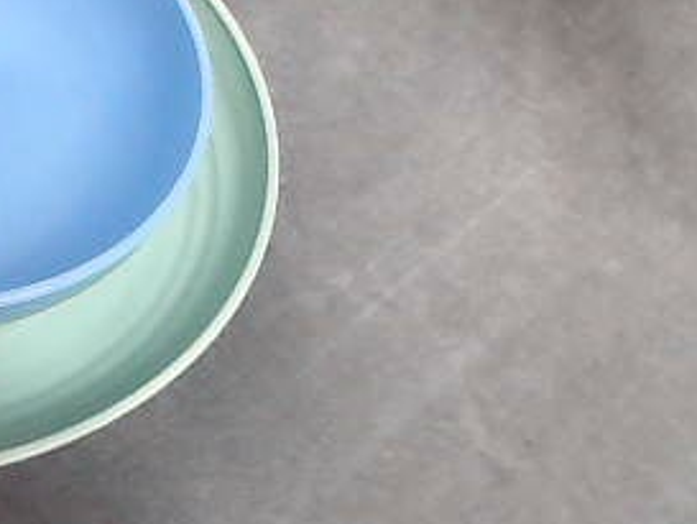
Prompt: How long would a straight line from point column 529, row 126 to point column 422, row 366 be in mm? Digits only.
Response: 109

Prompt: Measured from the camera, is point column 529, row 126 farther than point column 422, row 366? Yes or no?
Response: yes

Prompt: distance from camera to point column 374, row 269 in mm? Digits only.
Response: 370

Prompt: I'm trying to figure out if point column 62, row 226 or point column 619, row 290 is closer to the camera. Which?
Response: point column 62, row 226

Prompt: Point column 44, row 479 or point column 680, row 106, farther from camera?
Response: point column 680, row 106

